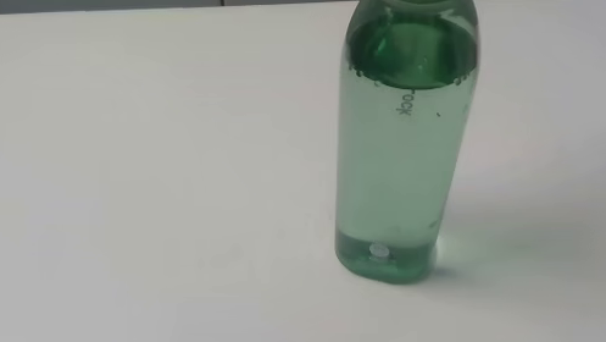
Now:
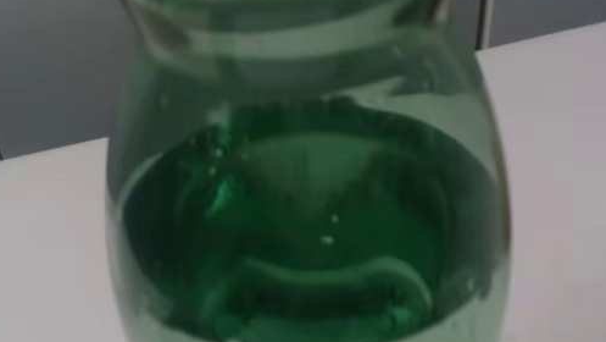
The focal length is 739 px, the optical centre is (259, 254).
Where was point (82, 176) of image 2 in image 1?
[289, 26]
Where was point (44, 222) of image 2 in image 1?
[264, 50]
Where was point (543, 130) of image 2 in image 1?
[591, 56]
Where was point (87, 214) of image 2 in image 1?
[289, 50]
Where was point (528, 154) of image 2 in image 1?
[574, 69]
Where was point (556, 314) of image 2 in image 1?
[547, 160]
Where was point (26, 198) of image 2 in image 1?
[254, 32]
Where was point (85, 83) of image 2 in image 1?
out of view
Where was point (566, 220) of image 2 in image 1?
[578, 113]
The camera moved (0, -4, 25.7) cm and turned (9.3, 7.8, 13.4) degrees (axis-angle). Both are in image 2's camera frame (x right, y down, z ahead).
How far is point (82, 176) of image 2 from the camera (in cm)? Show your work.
Same point in image 1: (289, 26)
Lens distortion: small
Without the rotation = (289, 26) rotated by (-9.3, -7.8, -13.4) degrees = (151, 161)
Disparity in x = 151 - 82 = 69 px
Pixels from centre = 151 - 259 = -108 px
Depth = (focal length * move right - pixels from centre * move ahead) / disparity = (739 * 0 - (-108) * 25.7) / 69 = (0 - (-2775.6)) / 69 = 2775.6 / 69 = 40.2 cm
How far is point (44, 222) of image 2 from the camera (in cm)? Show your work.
Same point in image 1: (264, 50)
Lens distortion: small
Without the rotation = (264, 50) rotated by (-9.3, -7.8, -13.4) degrees = (132, 188)
Disparity in x = 132 - 44 = 88 px
Pixels from centre = 132 - 259 = -127 px
Depth = (focal length * move right - pixels from centre * move ahead) / disparity = (739 * 0 - (-127) * 25.7) / 88 = (0 - (-3263.9)) / 88 = 3263.9 / 88 = 37.1 cm
